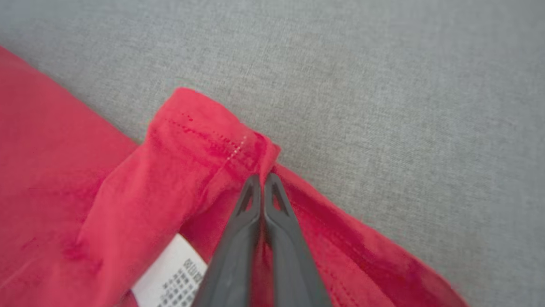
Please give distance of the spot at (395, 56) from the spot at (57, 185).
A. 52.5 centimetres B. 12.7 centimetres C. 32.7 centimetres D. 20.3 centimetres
D
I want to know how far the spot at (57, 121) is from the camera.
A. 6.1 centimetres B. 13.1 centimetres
B
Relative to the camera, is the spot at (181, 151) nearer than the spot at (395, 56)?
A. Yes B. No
A
